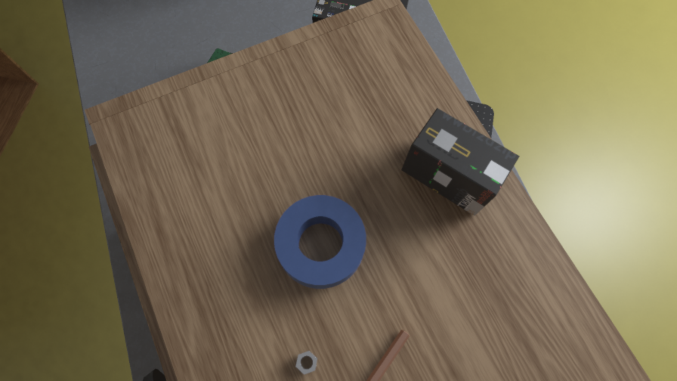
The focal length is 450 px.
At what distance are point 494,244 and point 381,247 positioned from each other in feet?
0.273

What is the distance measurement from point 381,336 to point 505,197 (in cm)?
14.1

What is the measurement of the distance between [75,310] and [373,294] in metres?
1.090

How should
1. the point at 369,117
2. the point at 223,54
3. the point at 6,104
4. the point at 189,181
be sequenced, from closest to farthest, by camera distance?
the point at 189,181 < the point at 369,117 < the point at 223,54 < the point at 6,104

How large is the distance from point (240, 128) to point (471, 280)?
21.1 centimetres

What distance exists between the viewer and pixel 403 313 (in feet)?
1.025

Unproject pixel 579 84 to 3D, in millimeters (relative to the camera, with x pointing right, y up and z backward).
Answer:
(748, 329, -1389)

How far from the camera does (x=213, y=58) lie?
0.617m

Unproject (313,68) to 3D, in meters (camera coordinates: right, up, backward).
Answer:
(-0.021, 0.103, -0.378)

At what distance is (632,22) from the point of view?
4.835 ft

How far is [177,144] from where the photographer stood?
352 millimetres

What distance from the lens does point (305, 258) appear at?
11.99 inches

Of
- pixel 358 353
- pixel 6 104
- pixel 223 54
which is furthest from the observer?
pixel 6 104

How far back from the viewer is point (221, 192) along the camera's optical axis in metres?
0.339

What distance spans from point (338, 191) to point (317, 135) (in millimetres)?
50

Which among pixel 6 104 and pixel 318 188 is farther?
pixel 6 104

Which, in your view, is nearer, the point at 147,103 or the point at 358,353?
the point at 358,353

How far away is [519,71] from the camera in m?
1.400

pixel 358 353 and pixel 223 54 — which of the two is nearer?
pixel 358 353

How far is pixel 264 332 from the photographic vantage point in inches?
12.05

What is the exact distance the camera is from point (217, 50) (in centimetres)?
62.2

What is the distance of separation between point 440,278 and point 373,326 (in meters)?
0.059

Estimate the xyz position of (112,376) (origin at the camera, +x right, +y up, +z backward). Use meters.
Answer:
(-0.544, -0.449, -1.081)
